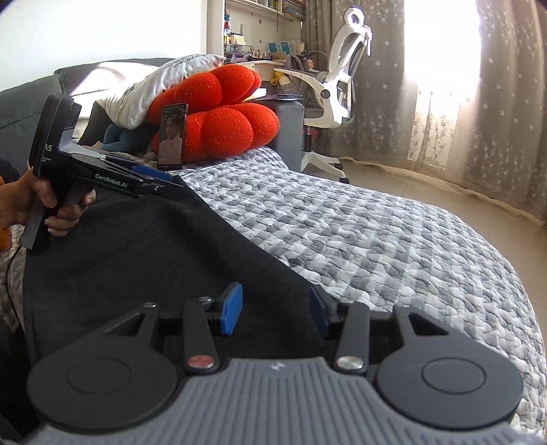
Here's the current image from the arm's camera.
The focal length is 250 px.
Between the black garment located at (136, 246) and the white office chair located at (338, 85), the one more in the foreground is the black garment.
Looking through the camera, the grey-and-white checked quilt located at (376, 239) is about 29.6 cm away.
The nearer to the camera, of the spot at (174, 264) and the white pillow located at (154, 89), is the spot at (174, 264).
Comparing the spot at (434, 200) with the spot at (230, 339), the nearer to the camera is the spot at (230, 339).
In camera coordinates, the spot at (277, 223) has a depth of 33.5 cm.
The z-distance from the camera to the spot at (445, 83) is 131.6 cm.
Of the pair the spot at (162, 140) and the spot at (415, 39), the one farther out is the spot at (415, 39).
